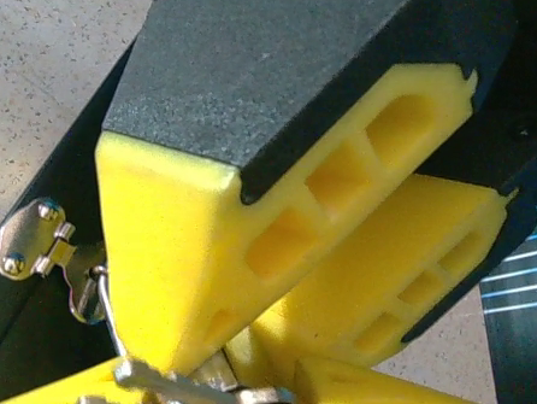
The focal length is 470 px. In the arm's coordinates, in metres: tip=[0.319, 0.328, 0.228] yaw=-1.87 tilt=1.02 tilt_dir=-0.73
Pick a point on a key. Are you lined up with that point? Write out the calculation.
Key: pixel (199, 402)
Where the gripper would land if it went straight down: (230, 374)
Error right in the picture ≈ -0.017 m
Error up in the picture ≈ -0.005 m
Picture right, in the arm's axes = (cos(yaw), sin(yaw)) = (cos(-1.87), sin(-1.87)) = (-0.295, -0.956)
Picture up, in the arm's axes = (-sin(yaw), cos(yaw)) = (0.956, -0.295)
Move = error right × picture right + error up × picture up = -0.017 × (-0.295, -0.956) + (-0.005) × (0.956, -0.295) = (0.000, 0.018) m
New position = tip + move = (0.319, 0.328) + (0.000, 0.018) = (0.319, 0.346) m
Length of the move = √(0.000² + 0.018²) = 0.018 m
Lined up (within 0.02 m)? 0.018 < 0.02, so yes
